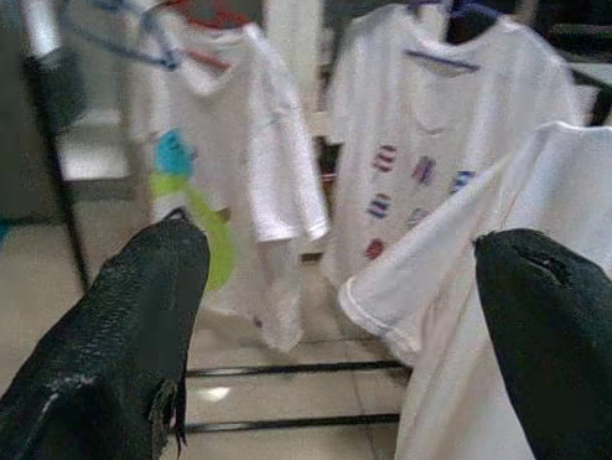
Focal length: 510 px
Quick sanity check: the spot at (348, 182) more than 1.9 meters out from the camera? No
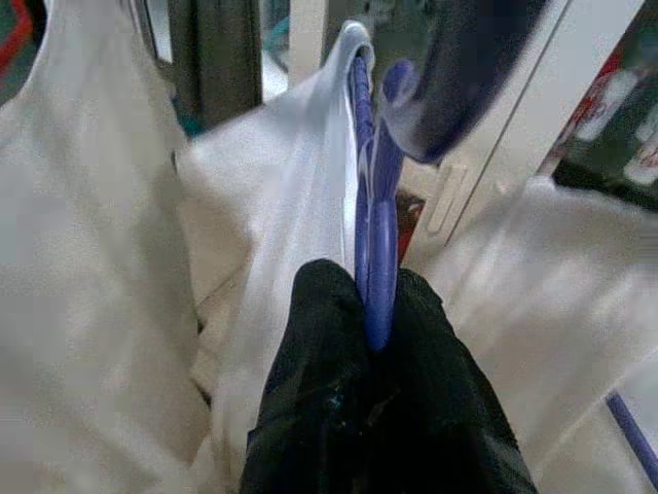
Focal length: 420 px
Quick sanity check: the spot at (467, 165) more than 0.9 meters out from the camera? No
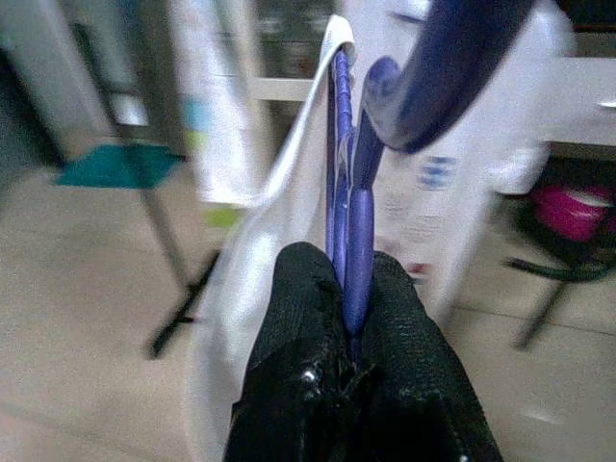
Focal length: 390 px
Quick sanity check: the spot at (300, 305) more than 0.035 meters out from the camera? Yes
